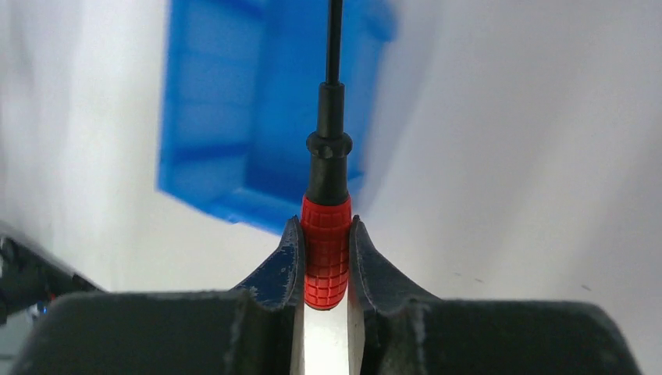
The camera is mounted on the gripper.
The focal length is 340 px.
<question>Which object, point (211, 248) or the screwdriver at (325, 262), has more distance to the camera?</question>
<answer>point (211, 248)</answer>
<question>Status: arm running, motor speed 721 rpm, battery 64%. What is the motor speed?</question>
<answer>721 rpm</answer>
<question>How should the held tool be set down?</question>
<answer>Lower it gently before opening the jaws.</answer>
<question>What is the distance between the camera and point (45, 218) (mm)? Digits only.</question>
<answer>529</answer>
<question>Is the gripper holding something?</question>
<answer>Yes, it is.</answer>
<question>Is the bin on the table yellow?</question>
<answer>No, the bin is blue.</answer>
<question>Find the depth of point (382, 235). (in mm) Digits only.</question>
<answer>337</answer>
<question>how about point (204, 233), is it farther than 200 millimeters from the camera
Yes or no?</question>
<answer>yes</answer>
